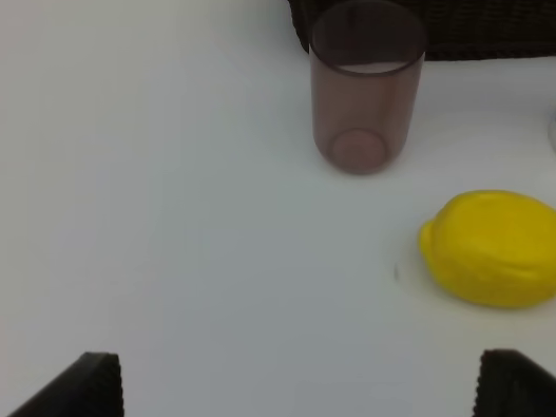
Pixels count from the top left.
**Question:** Find the depth of the spot at pixel (160, 133).
(A) 47.4 cm
(B) 70.0 cm
**Answer:** A

**Question:** Which is the more faraway one, the spot at pixel (71, 245) or the spot at pixel (396, 409)?
(A) the spot at pixel (71, 245)
(B) the spot at pixel (396, 409)
**Answer:** A

**Question:** the depth at the spot at pixel (550, 399)?
(A) 16.0 cm
(B) 9.7 cm
**Answer:** B

**Question:** Quick sanity check: the spot at pixel (268, 273) more than 20 cm out from the camera?
(A) No
(B) Yes
**Answer:** B

**Question:** Measure the spot at pixel (550, 399) to the spot at pixel (396, 409), straight line.
(A) 27.3 cm
(B) 47.9 cm
**Answer:** A

**Question:** How far is the spot at pixel (268, 273) away from the spot at pixel (71, 245)?
(A) 5.7 cm
(B) 8.6 cm
(C) 13.1 cm
**Answer:** C

**Question:** Work out how far the spot at pixel (151, 313) is from the camera's viewpoint.
(A) 59.5 cm
(B) 39.2 cm
**Answer:** B

**Question:** How far does the spot at pixel (424, 301) lie from the point of view of this shot?
(A) 25.5 cm
(B) 39.4 cm
**Answer:** B

